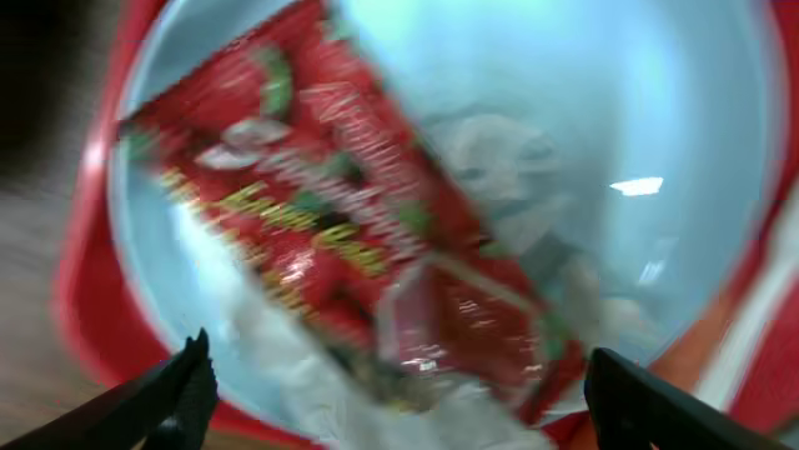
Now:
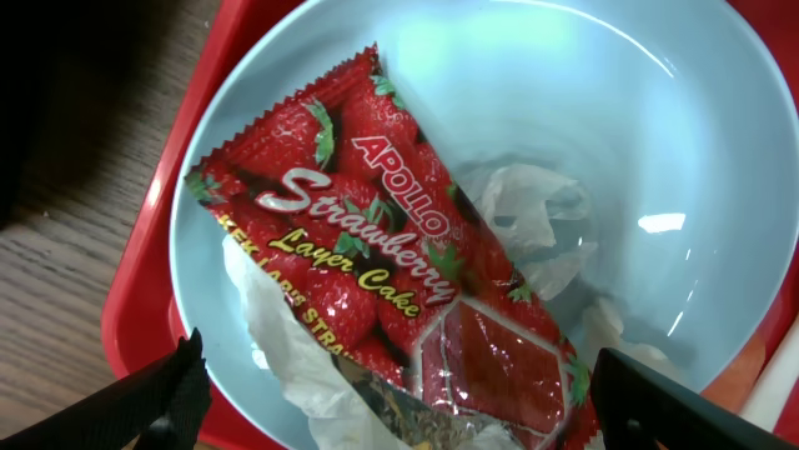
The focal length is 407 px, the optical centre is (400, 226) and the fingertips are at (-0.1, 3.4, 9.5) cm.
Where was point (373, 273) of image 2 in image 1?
[335, 230]
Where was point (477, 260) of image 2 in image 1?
[445, 215]
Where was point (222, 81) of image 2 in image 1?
[157, 26]
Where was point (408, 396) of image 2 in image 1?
[376, 362]
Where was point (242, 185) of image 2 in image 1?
[185, 140]
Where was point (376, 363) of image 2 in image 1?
[342, 324]
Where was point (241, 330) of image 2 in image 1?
[202, 297]
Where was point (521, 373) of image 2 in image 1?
[493, 329]
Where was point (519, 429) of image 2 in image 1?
[493, 385]
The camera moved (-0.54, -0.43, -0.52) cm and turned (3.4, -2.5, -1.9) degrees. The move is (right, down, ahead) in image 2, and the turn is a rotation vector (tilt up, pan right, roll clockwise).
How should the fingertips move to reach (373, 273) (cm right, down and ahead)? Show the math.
In image 1: (335, 230)
Lens distortion: small
Without the rotation = (335, 230) rotated by (-3.4, 2.5, 1.9) degrees = (352, 252)
Parallax in x = 352 − 373 = -21 px
Pixels from centre = 352 − 400 = -48 px
Depth = (focal length × move right − pixels from centre × move ahead) / parallax = (407 × (-0.54) − (-48) × (-0.52)) / (-21) = (-219.78 − 24.96) / (-21) = -244.74 / (-21) = 11.7 cm
Right of the camera = (x − centre x) × depth / focal length = (373 − 400) × 11.7 / 407 = -0.8 cm
Down from the camera = (y − centre y) × depth / focal length = (273 − 226) × 11.7 / 407 = 1.4 cm
Offset = (right, down, depth) − fingertips = (-0.8, 1.4, 11.7) − (-0.1, 3.4, 9.5) = (-0.7, -2.0, 2.2) cm
Would the fingertips close on that exact spot? no
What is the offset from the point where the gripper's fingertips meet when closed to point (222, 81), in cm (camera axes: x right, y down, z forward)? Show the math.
In image 1: (157, 26)
Lens distortion: small
Without the rotation = (157, 26) rotated by (-3.4, 2.5, 1.9) degrees = (193, 52)
Parallax in x = 193 − 222 = -29 px
Pixels from centre = 193 − 400 = -207 px
Depth = (focal length × move right − pixels from centre × move ahead) / parallax = (407 × (-0.54) − (-207) × (-0.52)) / (-29) = (-219.78 − 107.64) / (-29) = -327.42 / (-29) = 11.3 cm
Right of the camera = (x − centre x) × depth / focal length = (222 − 400) × 11.3 / 407 = -4.9 cm
Down from the camera = (y − centre y) × depth / focal length = (81 − 226) × 11.3 / 407 = -4.0 cm
Offset = (right, down, depth) − fingertips = (-4.9, -4.0, 11.3) − (-0.1, 3.4, 9.5) = (-4.8, -7.4, 1.8) cm
Would the fingertips close on that exact spot? no
